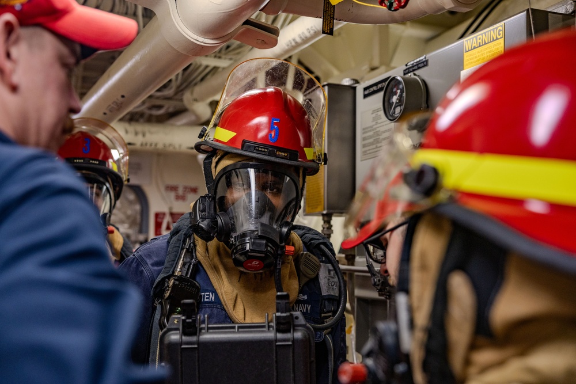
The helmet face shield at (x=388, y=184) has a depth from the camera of 111 cm.
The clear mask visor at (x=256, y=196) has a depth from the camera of 164 cm.
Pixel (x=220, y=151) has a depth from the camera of 172 cm.
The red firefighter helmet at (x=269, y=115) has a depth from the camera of 169 cm.
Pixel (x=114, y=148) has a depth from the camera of 252 cm.
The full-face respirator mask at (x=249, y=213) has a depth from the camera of 163 cm.
